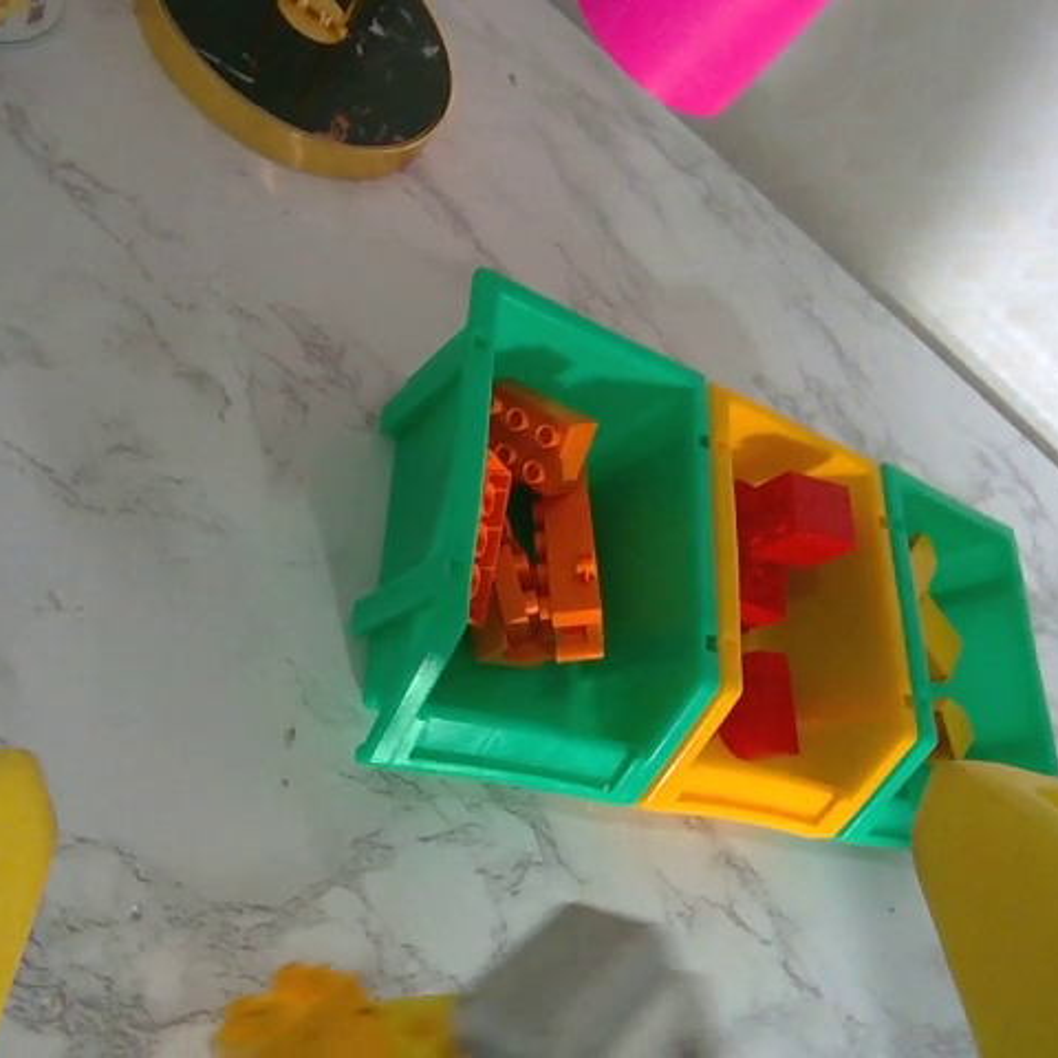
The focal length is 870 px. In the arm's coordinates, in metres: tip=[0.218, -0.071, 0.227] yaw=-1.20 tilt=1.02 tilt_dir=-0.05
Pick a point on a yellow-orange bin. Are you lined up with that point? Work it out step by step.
Yellow-orange bin: at (840, 629)
Where the gripper would land if it went straight down: (87, 834)
Gap right in the picture ≈ 0.314 m
Gap up in the picture ≈ 0.101 m
Picture right, in the arm's axes = (cos(yaw), sin(yaw)) = (cos(-1.20), sin(-1.20)) = (0.362, -0.932)
Picture up, in the arm's axes = (-sin(yaw), cos(yaw)) = (0.932, 0.362)
Move = gap right × picture right + gap up × picture up = 0.314 × (0.362, -0.932) + 0.101 × (0.932, 0.362) = (0.208, -0.256) m
New position = tip + move = (0.218, -0.071) + (0.208, -0.256) = (0.426, -0.327) m
Distance to move = √(0.208² + (-0.256)²) = 0.330 m
Lined up (within 0.02 m)? 0.330 ≥ 0.02, so no
